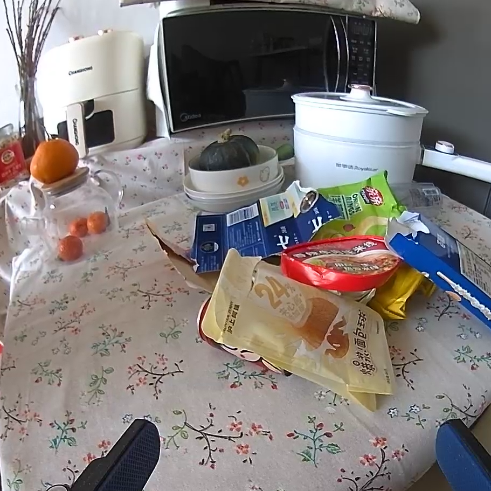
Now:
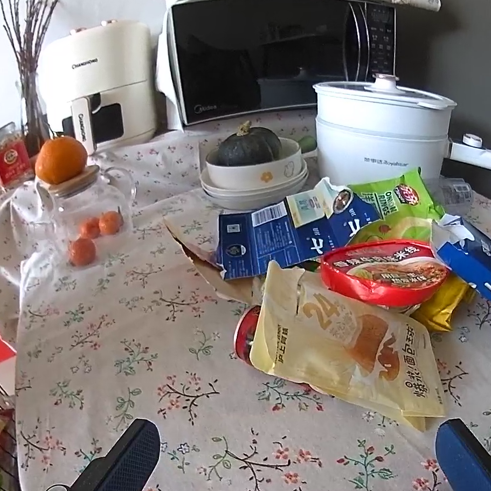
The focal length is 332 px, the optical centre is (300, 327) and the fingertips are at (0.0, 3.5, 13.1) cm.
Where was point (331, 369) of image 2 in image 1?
[276, 342]
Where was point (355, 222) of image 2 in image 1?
[318, 220]
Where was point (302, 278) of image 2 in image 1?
[258, 265]
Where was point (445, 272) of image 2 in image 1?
[398, 262]
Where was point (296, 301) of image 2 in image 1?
[250, 283]
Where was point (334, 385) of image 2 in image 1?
[279, 356]
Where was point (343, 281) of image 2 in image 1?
[297, 268]
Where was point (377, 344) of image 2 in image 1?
[326, 325]
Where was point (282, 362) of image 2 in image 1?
[230, 332]
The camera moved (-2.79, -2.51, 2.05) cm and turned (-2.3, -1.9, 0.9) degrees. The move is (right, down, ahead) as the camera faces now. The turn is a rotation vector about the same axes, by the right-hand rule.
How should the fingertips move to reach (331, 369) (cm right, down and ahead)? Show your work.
In image 1: (276, 342)
Lens distortion: small
Without the rotation = (276, 342) rotated by (2.3, 1.9, -0.9) degrees = (287, 329)
Disparity in x = 287 - 331 = -44 px
Pixels from centre = 287 - 300 = -13 px
Depth = (focal length * move right - pixels from centre * move ahead) / disparity = (332 * (-2.79) - (-13) * 2.05) / (-44) = (-926.28 - (-26.65)) / (-44) = -899.63 / (-44) = 20.4 cm
Right of the camera = (x - centre x) * depth / focal length = (331 - 300) * 20.4 / 332 = 1.9 cm
Down from the camera = (y - centre y) * depth / focal length = (369 - 327) * 20.4 / 332 = 2.6 cm
Offset = (right, down, depth) - fingertips = (1.9, 2.6, 20.4) - (0.0, 3.5, 13.1) = (1.9, -0.9, 7.3) cm
Between the fingers? no
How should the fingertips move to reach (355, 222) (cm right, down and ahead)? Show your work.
In image 1: (318, 220)
Lens distortion: too large to triangulate
Estimated depth: about 32.6 cm
Right of the camera: about 5.7 cm
Down from the camera: about -10.7 cm
Offset = (right, down, depth) - fingertips = (5.7, -10.7, 32.6) - (0.0, 3.5, 13.1) = (5.7, -14.2, 19.5) cm
Between the fingers? no
